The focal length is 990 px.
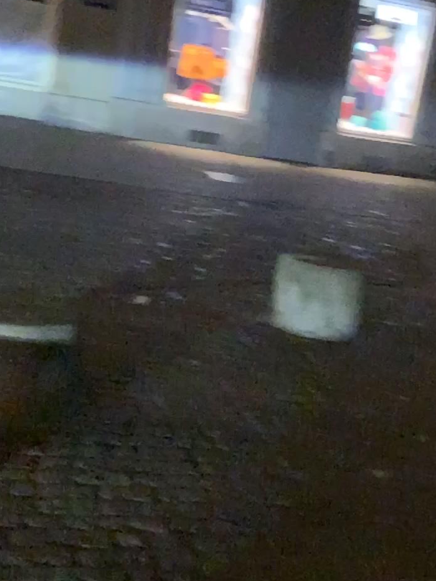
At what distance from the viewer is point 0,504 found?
9.53ft

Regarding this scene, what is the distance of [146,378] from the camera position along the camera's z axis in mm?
4177

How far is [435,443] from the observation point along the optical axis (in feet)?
12.9

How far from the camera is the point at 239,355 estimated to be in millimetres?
4688

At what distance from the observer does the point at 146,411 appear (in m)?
3.81

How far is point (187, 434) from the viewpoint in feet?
11.9

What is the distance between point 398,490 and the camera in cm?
341
